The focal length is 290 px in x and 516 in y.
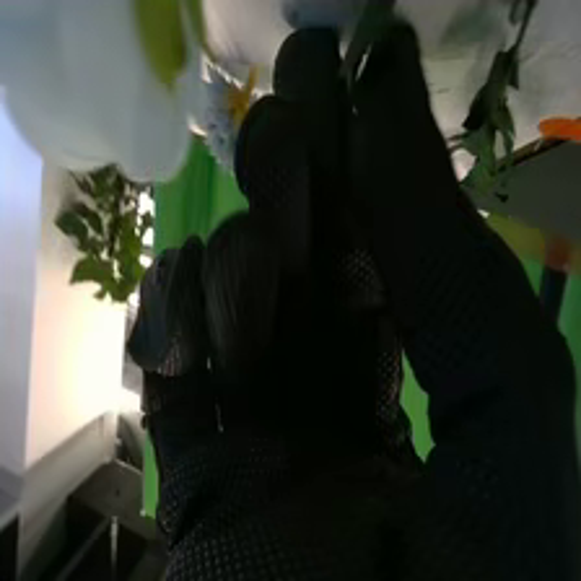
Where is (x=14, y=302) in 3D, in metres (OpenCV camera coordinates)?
(-2.238, 0.062, 2.333)

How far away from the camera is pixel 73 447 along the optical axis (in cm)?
285.8

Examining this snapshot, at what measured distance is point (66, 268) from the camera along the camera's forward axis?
2560mm

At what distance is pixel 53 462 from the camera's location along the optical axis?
104.42 inches

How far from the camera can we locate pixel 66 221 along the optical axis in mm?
2441

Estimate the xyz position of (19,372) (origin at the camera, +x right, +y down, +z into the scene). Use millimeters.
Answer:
(-2226, 383, 2363)

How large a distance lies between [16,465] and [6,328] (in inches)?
25.50

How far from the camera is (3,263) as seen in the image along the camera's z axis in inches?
91.19

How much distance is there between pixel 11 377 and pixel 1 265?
0.512m

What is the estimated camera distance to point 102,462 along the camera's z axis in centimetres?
318.4

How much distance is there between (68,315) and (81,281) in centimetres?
20.6

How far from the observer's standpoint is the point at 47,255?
2396mm

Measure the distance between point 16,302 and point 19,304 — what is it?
0.023 meters

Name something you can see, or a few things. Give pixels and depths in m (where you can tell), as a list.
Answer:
- leafy green sprig (105, 234): 2.707 m
- large white bloom (97, 97)
- green stem (369, 37)

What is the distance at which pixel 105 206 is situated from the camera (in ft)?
8.942
